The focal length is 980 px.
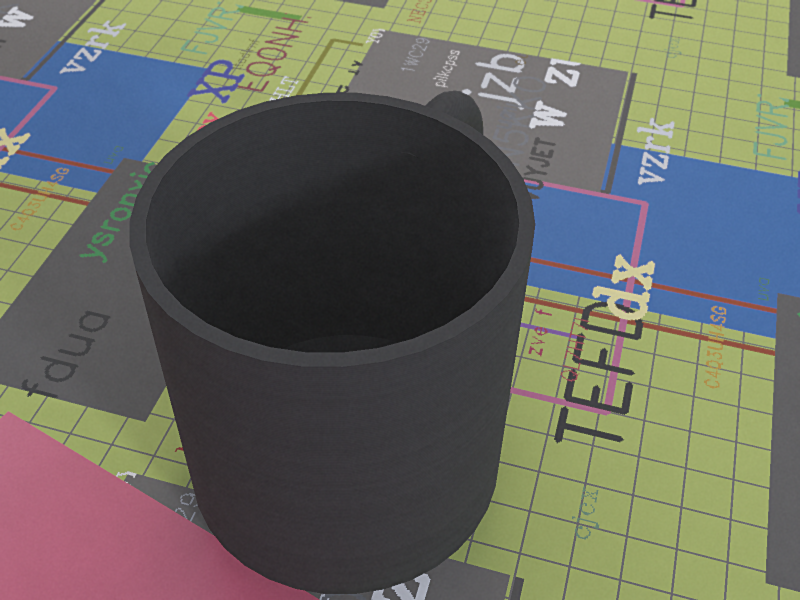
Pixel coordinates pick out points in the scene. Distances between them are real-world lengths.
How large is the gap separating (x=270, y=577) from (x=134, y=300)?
97 mm

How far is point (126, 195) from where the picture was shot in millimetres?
309

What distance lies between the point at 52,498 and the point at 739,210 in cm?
21.7

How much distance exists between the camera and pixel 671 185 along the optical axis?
1.033 feet

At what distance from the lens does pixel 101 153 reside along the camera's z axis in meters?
0.323

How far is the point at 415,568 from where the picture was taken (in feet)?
0.713

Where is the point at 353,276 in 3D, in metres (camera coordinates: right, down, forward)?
(-0.012, -0.006, 0.248)

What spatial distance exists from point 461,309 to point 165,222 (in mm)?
76

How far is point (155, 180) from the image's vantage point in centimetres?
19.0

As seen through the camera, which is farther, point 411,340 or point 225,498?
point 225,498

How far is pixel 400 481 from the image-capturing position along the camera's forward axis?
7.43 inches

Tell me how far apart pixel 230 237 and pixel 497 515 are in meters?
0.090

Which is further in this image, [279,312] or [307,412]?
[279,312]

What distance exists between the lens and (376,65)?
0.359 meters

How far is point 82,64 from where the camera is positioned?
357 millimetres

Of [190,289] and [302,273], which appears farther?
[302,273]

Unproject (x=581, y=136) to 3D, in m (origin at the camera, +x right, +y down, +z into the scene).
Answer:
(0.061, -0.055, 0.332)

